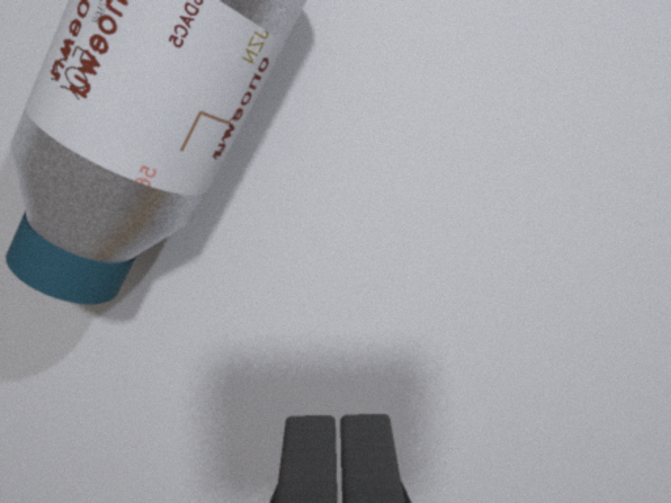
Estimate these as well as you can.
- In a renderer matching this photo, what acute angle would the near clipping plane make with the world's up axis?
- About 75°
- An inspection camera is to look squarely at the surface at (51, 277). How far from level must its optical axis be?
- About 81°
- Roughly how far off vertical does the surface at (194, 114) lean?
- About 46°
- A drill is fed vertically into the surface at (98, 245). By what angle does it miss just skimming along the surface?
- About 48°
